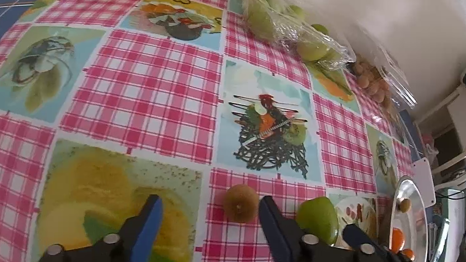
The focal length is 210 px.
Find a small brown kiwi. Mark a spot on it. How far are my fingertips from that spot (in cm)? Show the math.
Where the fingertips would meet: at (208, 197), depth ≈ 13.1 cm
Small brown kiwi: at (239, 203), depth ≈ 12.4 cm
Forward = object depth - fingertip depth = 12.4 - 13.1 = -0.7 cm
Right of the fingertips ≈ 2.0 cm
Down from the fingertips ≈ 0.3 cm
Distance = sqrt(forward^2 + right^2 + down^2) = sqrt((-0.7)^2 + 2.0^2 + 0.3^2) = 2.1 cm
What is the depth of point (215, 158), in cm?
15.5
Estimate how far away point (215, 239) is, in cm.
13.0
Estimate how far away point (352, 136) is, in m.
0.230
